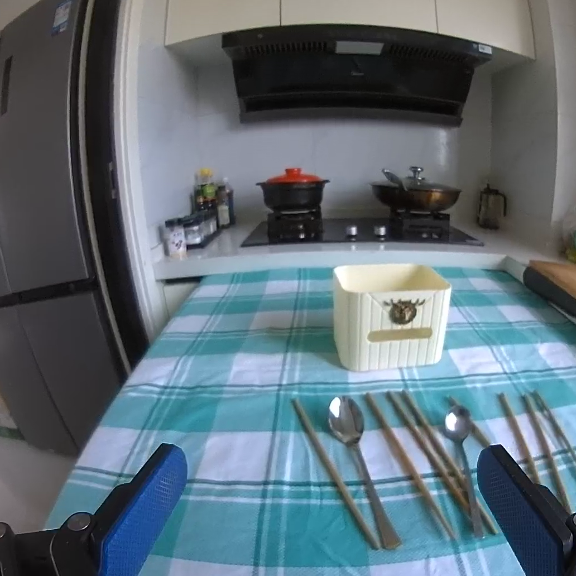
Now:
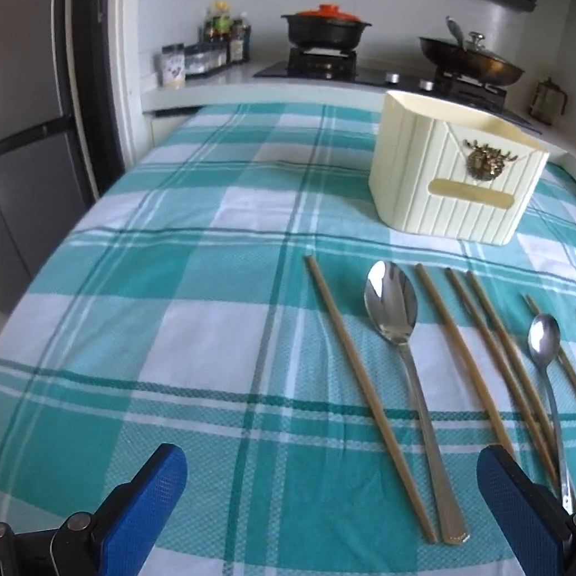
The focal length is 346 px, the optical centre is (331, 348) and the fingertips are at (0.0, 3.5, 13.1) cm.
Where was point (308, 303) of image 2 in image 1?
[295, 428]
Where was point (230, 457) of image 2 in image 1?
[255, 513]
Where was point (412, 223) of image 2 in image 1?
[362, 365]
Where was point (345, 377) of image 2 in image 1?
[320, 467]
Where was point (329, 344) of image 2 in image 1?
[309, 450]
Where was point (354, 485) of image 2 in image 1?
[327, 522]
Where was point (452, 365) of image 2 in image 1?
[389, 452]
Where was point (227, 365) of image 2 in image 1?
[249, 467]
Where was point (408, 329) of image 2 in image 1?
[357, 435]
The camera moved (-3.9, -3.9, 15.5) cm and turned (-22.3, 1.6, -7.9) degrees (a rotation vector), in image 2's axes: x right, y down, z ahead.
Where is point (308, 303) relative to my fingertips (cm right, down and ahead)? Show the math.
Same point in image 1: (295, 428)
Lens distortion: small
Corrected for the turn = (295, 428) rotated by (22.3, -1.6, 7.9) degrees = (284, 286)
Parallax in x = 284 − 308 = -24 px
Pixels from centre = 284 − 331 = -47 px
Depth = (focal length × move right − pixels from centre × move ahead) / parallax = (346 × (-3.9) − (-47) × 15.5) / (-24) = (-1349.4 − (-728.5)) / (-24) = -620.9 / (-24) = 25.9 cm
Right of the camera = (x − centre x) × depth / focal length = (308 − 331) × 25.9 / 346 = -1.7 cm
Down from the camera = (y − centre y) × depth / focal length = (303 − 348) × 25.9 / 346 = -3.4 cm
Offset = (right, down, depth) − fingertips = (-1.7, -3.4, 25.9) − (0.0, 3.5, 13.1) = (-1.7, -6.9, 12.8) cm
Between the fingers? no
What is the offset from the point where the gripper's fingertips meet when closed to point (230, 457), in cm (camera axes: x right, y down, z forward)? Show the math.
Same point in image 1: (255, 513)
Lens distortion: too large to triangulate
Depth by eye ≈ 18.0 cm
Right of the camera ≈ -5.6 cm
Down from the camera ≈ 6.1 cm
Offset = (right, down, depth) − fingertips = (-5.6, 6.1, 18.0) − (0.0, 3.5, 13.1) = (-5.6, 2.6, 4.9) cm
Between the fingers? no
